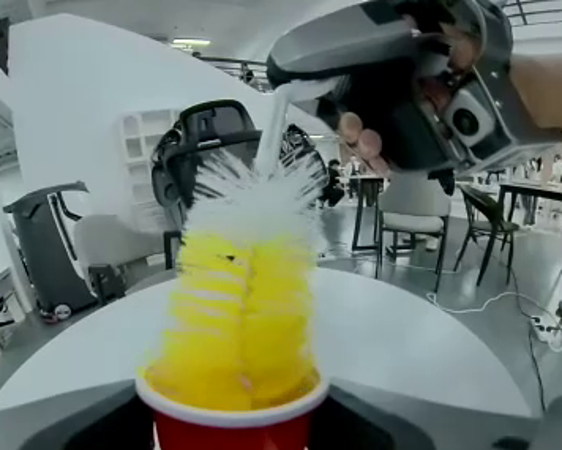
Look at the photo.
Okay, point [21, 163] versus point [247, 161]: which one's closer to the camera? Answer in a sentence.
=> Point [247, 161] sits closer.
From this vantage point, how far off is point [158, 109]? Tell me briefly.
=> About 2.71 metres.
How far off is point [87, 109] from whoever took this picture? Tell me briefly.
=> Around 2.25 metres.
